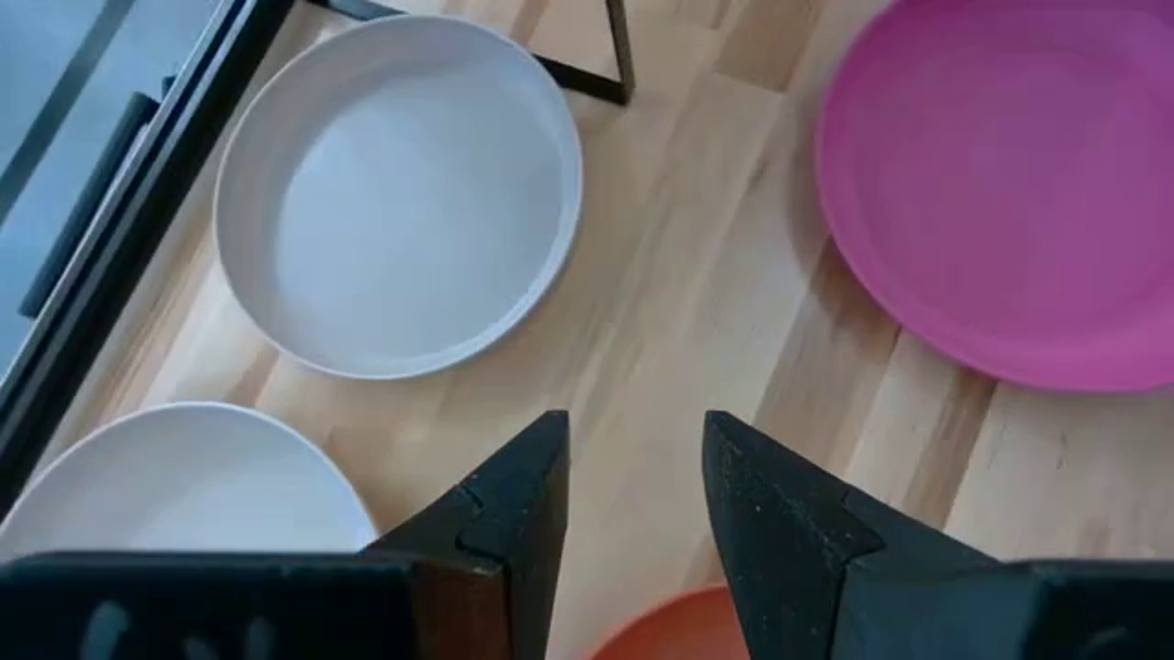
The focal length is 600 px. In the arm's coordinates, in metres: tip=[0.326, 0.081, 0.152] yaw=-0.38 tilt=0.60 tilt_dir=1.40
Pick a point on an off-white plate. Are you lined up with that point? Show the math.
Off-white plate: at (400, 180)
Going straight down, the gripper lands at: (666, 462)
Offset right in the image ≈ -0.132 m
Offset up in the image ≈ 0.143 m
Image right, in the arm's axes = (cos(yaw), sin(yaw)) = (cos(-0.38), sin(-0.38)) = (0.929, -0.371)
Image up, in the arm's axes = (-sin(yaw), cos(yaw)) = (0.371, 0.929)
Move = offset right * image right + offset up * image up = -0.132 * (0.929, -0.371) + 0.143 * (0.371, 0.929) = (-0.070, 0.182) m
New position = tip + move = (0.326, 0.081) + (-0.070, 0.182) = (0.256, 0.263) m
Length of the move = sqrt((-0.070)^2 + 0.182^2) = 0.195 m
Lined up (within 0.02 m)? 0.195 >= 0.02, so no
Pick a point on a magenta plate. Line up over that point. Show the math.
Magenta plate: at (996, 167)
Going straight down, the gripper lands at: (666, 462)
Offset right in the image ≈ 0.154 m
Offset up in the image ≈ 0.129 m
Image right, in the arm's axes = (cos(yaw), sin(yaw)) = (cos(-0.38), sin(-0.38)) = (0.929, -0.371)
Image up, in the arm's axes = (-sin(yaw), cos(yaw)) = (0.371, 0.929)
Move = offset right * image right + offset up * image up = 0.154 * (0.929, -0.371) + 0.129 * (0.371, 0.929) = (0.191, 0.063) m
New position = tip + move = (0.326, 0.081) + (0.191, 0.063) = (0.517, 0.144) m
Length of the move = sqrt(0.191^2 + 0.063^2) = 0.201 m
Lined up before the move (within 0.02 m)? 0.201 >= 0.02, so no
